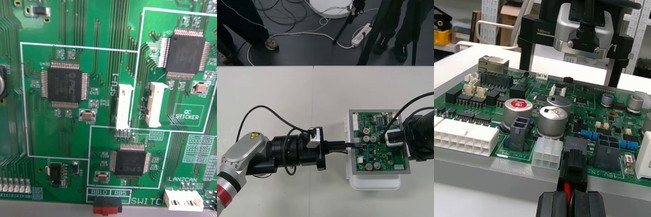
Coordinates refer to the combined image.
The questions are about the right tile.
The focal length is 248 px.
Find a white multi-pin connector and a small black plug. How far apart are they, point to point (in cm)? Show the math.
White multi-pin connector: pixel (462, 140), depth ≈ 13.0 cm
Small black plug: pixel (575, 165), depth ≈ 11.5 cm
Gap across the image ≈ 6.0 cm
Depth gap = 13.0 - 11.5 = 1.5 cm
Total distance = √(gap across the image² + depth gap²) = √(6.0² + 1.5²) = 6.2 cm
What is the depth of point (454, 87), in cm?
19.3
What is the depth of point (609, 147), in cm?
13.2
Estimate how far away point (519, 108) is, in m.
0.155
